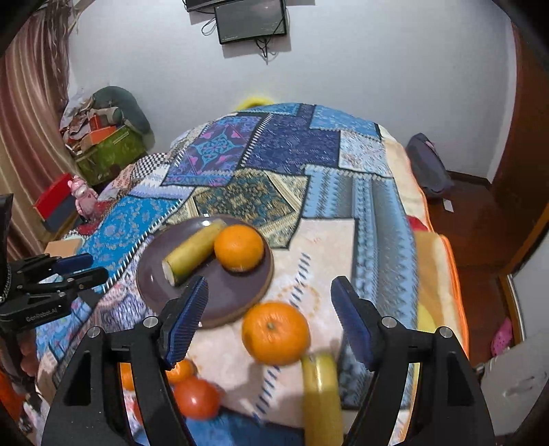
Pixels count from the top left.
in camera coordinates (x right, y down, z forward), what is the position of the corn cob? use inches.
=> [-3.9, 1.3, 10.4]
